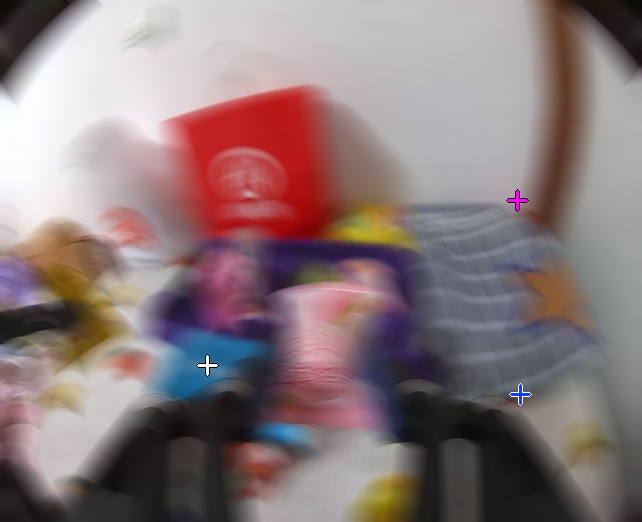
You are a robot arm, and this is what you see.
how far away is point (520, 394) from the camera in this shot 17.7 cm
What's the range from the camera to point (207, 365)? 20.9 cm
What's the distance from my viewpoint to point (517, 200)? 41.9 cm
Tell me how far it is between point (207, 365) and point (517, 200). 61.5 cm
